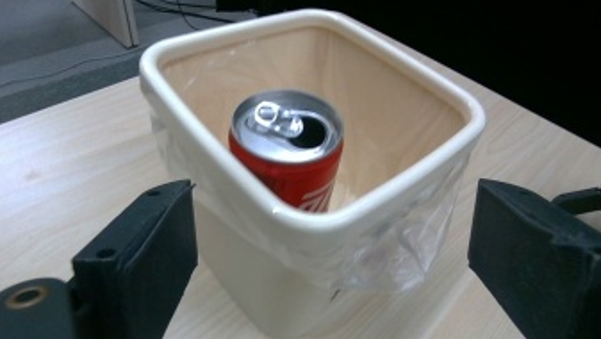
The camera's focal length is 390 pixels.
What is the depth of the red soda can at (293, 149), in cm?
18.3
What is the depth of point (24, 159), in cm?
34.6
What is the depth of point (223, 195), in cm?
18.3
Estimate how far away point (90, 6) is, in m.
1.669
